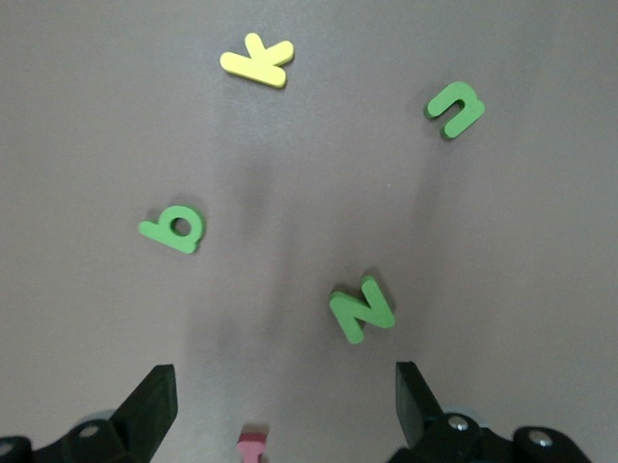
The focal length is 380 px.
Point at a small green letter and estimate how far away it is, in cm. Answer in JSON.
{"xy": [161, 231], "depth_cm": 20.3}
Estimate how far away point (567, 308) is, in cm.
22.2
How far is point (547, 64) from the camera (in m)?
0.196
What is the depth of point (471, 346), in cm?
22.6
